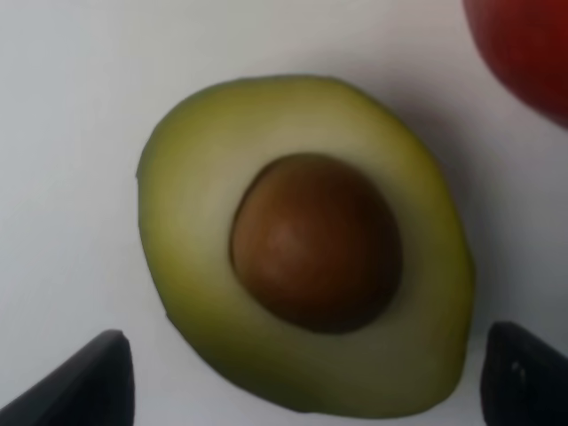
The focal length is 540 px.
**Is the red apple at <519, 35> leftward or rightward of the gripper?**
right

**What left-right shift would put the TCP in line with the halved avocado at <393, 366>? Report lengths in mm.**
right: 21

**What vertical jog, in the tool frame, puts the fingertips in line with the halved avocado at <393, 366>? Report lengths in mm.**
down: 5

